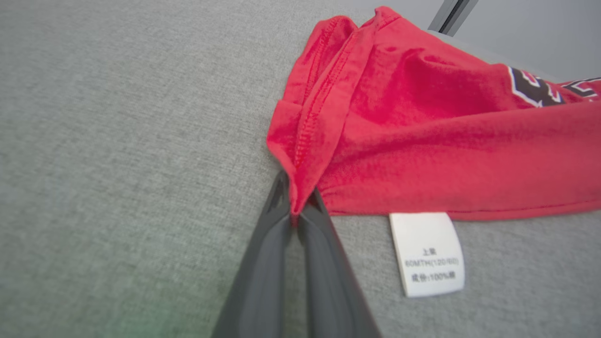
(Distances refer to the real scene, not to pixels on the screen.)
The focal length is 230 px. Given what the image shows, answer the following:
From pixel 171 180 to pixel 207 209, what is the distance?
20 millimetres

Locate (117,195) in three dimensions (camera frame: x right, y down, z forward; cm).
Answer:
(-7.1, 1.4, 8.7)

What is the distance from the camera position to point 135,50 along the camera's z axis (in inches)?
5.49

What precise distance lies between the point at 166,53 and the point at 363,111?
0.127 meters

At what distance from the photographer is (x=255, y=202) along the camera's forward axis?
9.5 centimetres

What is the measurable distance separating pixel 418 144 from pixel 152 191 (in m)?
0.123

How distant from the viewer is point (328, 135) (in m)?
0.105

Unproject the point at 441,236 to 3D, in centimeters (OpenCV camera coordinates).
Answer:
(5.9, 3.2, 9.6)

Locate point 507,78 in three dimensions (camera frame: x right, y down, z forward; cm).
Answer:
(13.3, -5.3, 14.3)

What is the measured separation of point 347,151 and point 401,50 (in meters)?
0.093

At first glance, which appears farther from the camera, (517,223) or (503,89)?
(503,89)

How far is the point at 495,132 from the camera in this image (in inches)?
4.78

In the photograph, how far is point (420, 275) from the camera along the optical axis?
8.8 cm

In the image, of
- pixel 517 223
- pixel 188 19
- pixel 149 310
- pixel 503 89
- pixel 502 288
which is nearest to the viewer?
pixel 149 310

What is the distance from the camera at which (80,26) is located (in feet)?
0.487

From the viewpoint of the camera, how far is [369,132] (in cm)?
11.9

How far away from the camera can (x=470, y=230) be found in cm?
10.6

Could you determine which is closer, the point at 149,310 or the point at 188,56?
the point at 149,310

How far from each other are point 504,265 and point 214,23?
0.764 feet

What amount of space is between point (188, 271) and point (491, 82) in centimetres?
19.1

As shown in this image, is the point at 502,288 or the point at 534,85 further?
the point at 534,85

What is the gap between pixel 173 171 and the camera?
0.096 metres

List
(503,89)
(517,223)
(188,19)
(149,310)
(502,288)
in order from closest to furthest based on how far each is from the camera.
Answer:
(149,310), (502,288), (517,223), (503,89), (188,19)
